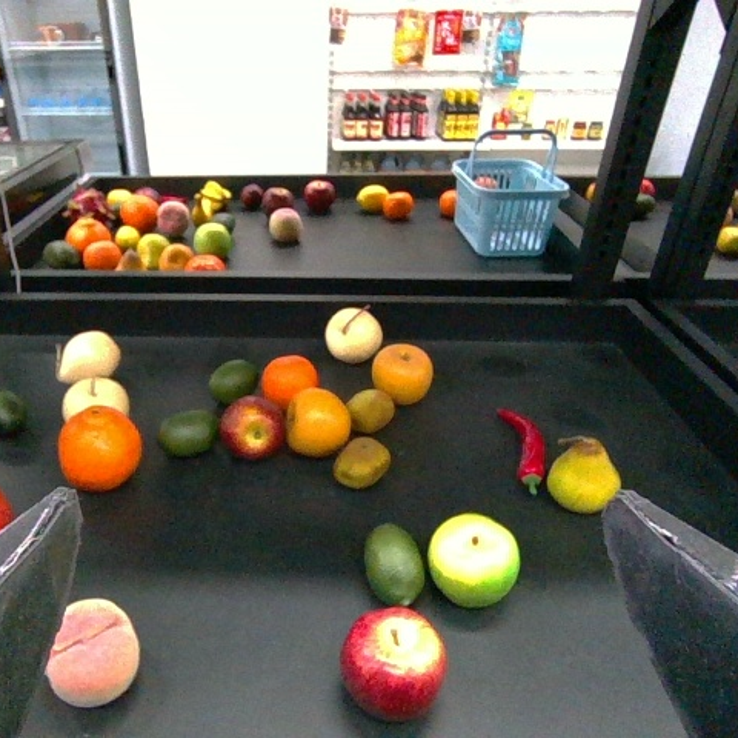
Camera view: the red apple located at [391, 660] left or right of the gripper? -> right
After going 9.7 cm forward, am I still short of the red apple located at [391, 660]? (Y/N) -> Y
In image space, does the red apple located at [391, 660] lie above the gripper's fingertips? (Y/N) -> N
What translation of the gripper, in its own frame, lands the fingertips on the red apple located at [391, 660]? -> right 7.0 cm; down 35.1 cm; forward 21.9 cm
